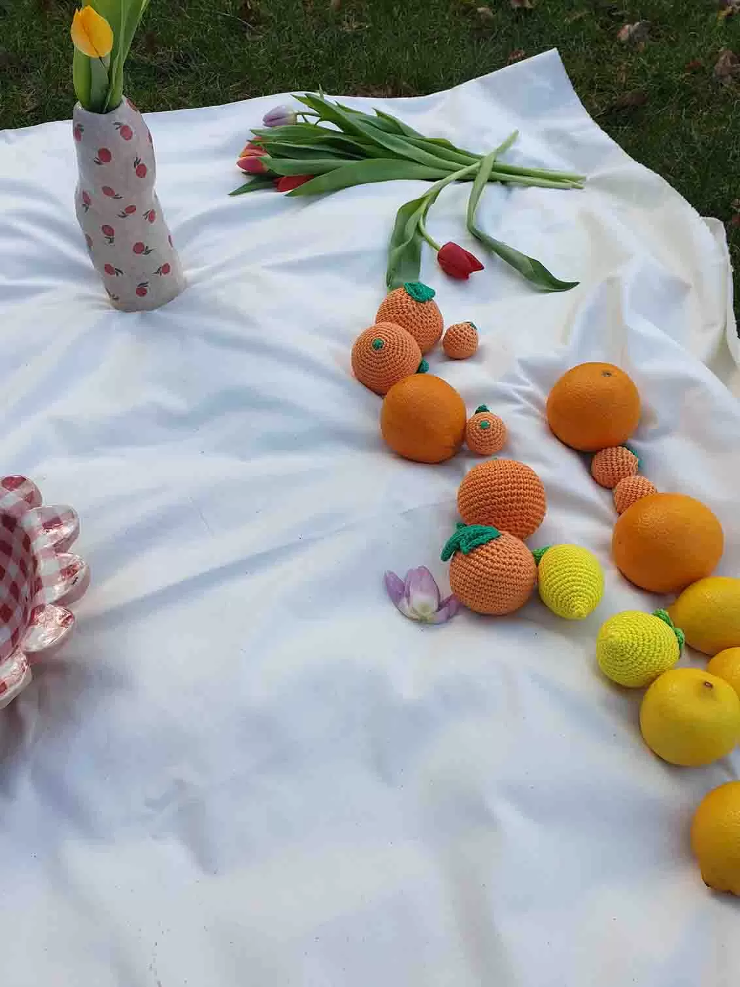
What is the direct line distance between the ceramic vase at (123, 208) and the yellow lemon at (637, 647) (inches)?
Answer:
I get 22.7 in.
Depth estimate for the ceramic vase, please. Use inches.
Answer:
40.4 in.
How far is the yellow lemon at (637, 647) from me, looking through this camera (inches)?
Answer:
That's 32.9 in.
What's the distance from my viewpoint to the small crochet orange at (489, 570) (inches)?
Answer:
The camera is 34.2 in from the small crochet orange at (489, 570).
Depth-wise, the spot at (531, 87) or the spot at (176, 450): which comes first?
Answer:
The spot at (176, 450) is closest.
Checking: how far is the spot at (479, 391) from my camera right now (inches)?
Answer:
Maybe 41.0 in.
